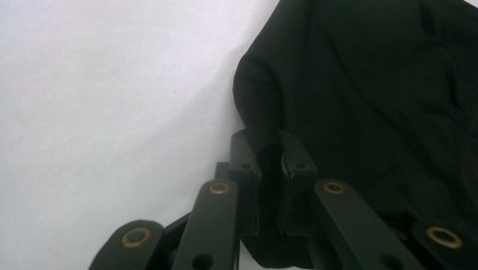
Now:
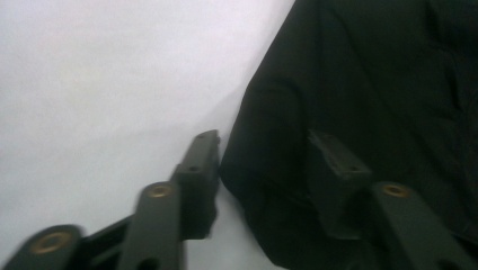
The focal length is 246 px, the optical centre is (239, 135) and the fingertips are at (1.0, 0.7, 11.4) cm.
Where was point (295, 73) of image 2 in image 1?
[280, 66]
